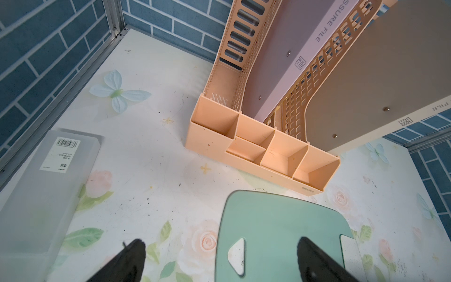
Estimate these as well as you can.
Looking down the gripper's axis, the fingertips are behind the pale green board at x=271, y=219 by 0.178 m.
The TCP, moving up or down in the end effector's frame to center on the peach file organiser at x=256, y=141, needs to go 0.054 m down.
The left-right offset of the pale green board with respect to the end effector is 0.110 m right.
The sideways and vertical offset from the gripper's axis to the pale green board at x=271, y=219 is 0.110 m right and 0.189 m down.
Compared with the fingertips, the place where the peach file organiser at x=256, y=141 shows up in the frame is higher.
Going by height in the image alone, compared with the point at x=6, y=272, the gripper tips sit higher.
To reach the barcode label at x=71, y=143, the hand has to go left.
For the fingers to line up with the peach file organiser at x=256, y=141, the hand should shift 0.079 m right.
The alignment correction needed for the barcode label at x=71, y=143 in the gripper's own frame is 0.250 m left and 0.020 m down.
